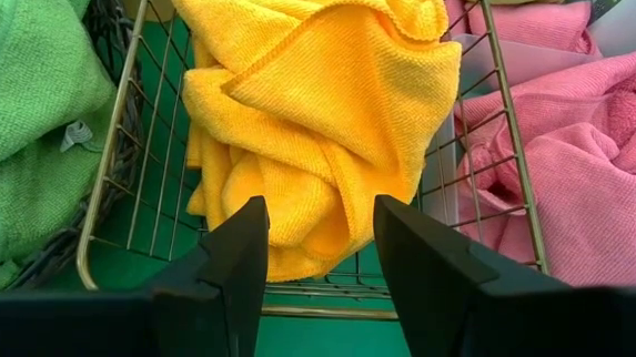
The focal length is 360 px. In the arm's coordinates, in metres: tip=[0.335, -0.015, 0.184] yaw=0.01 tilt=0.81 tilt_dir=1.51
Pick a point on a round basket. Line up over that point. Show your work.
Round basket: at (109, 24)
Going straight down, the gripper lands at: (284, 275)
Error right in the picture ≈ -0.127 m
Error up in the picture ≈ 0.160 m
Picture right, in the arm's axes = (cos(yaw), sin(yaw)) = (cos(0.01), sin(0.01)) = (1.000, 0.010)
Picture up, in the arm's axes = (-sin(yaw), cos(yaw)) = (-0.010, 1.000)
Move = error right * picture right + error up * picture up = -0.127 * (1.000, 0.010) + 0.160 * (-0.010, 1.000) = (-0.129, 0.159) m
Target = tip + move = (0.335, -0.015) + (-0.129, 0.159) = (0.206, 0.144) m
Distance to move = sqrt((-0.129)^2 + 0.159^2) = 0.205 m
Lined up before the move (within 0.02 m)? 0.205 >= 0.02, so no
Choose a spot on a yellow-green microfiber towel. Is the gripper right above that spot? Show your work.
Yellow-green microfiber towel: at (22, 81)
Going straight down, the gripper lands at: (284, 275)
Error right in the picture ≈ -0.143 m
Error up in the picture ≈ 0.084 m
Picture right, in the arm's axes = (cos(yaw), sin(yaw)) = (cos(0.01), sin(0.01)) = (1.000, 0.010)
Picture up, in the arm's axes = (-sin(yaw), cos(yaw)) = (-0.010, 1.000)
Move = error right * picture right + error up * picture up = -0.143 * (1.000, 0.010) + 0.084 * (-0.010, 1.000) = (-0.144, 0.083) m
Target = tip + move = (0.335, -0.015) + (-0.144, 0.083) = (0.191, 0.068) m
Distance to move = sqrt((-0.144)^2 + 0.083^2) = 0.166 m
Lined up (within 0.02 m)? 0.166 >= 0.02, so no
